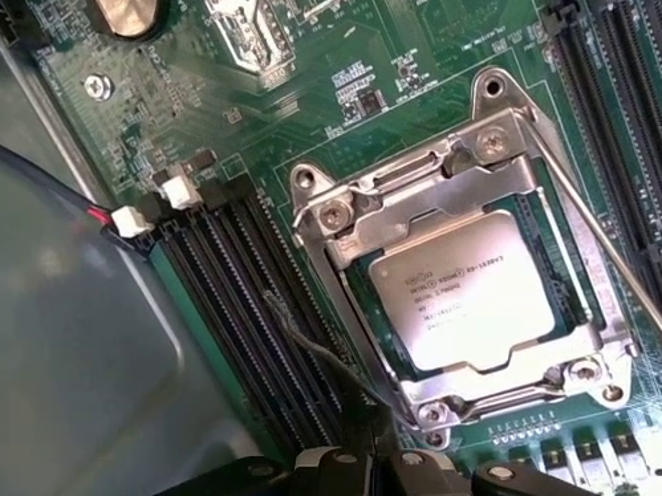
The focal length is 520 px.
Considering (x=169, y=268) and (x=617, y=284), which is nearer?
(x=617, y=284)

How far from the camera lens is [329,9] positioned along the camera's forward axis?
0.14 m

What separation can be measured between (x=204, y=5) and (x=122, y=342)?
100 mm

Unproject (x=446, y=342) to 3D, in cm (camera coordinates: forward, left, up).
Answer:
(15.2, -3.4, -2.8)

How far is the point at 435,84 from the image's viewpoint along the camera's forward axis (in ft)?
0.46

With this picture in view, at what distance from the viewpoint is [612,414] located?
154mm

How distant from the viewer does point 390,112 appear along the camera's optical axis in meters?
0.14

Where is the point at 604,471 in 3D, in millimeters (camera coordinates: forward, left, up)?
(155, -84, -68)

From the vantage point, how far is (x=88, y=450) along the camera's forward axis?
0.431 feet

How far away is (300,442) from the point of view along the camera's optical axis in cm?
18.4

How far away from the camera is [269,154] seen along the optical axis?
0.513ft

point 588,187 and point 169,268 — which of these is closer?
point 588,187

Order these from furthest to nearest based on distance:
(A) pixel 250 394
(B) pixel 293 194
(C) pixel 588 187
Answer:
(A) pixel 250 394
(B) pixel 293 194
(C) pixel 588 187

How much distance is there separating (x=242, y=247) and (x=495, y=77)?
8.6cm

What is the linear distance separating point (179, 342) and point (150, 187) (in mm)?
53

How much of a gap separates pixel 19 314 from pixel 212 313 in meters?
0.06

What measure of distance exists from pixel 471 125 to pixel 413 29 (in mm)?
29

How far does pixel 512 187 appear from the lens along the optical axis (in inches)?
5.30

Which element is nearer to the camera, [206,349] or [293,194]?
[293,194]

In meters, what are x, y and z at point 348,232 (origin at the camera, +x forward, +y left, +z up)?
(0.152, -0.005, 0.004)

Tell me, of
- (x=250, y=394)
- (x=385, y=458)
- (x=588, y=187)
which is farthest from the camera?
(x=250, y=394)

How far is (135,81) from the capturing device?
16.0 centimetres

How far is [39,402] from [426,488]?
94 mm
